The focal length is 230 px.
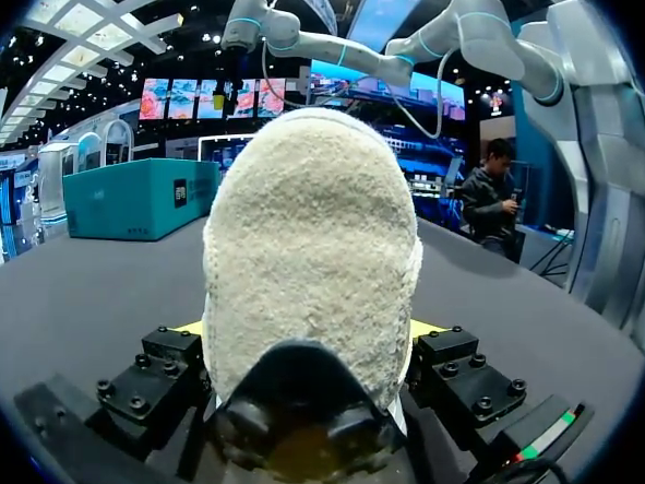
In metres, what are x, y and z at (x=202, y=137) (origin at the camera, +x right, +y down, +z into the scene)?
(-3.085, -2.674, 4.923)

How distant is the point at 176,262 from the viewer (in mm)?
252

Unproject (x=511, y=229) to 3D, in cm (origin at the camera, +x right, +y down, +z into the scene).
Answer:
(128.9, -7.1, 118.7)

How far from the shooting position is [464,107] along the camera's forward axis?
2.23 metres

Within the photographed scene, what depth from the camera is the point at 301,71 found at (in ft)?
14.26

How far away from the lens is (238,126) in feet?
16.68

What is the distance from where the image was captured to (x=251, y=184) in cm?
5.8

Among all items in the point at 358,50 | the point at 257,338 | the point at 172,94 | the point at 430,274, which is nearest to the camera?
the point at 257,338

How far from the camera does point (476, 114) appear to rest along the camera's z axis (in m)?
3.56

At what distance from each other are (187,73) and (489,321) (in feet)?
21.24

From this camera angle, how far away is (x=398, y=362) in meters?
0.06

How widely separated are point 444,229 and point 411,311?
401 mm

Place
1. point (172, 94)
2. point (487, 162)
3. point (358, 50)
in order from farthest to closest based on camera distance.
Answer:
point (172, 94) → point (487, 162) → point (358, 50)

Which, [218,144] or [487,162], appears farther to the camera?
[218,144]

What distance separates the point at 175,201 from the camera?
377 mm

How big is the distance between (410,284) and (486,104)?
17.938 ft

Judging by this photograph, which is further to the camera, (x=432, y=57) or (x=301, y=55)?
(x=301, y=55)

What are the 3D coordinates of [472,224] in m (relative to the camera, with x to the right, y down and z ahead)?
(1.040, -0.114, 1.364)

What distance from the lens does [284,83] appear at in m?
4.49

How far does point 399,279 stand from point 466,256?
0.34 meters

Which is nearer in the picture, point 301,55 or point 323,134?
point 323,134

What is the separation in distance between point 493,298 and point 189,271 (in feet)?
1.12

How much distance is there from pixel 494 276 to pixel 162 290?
392mm
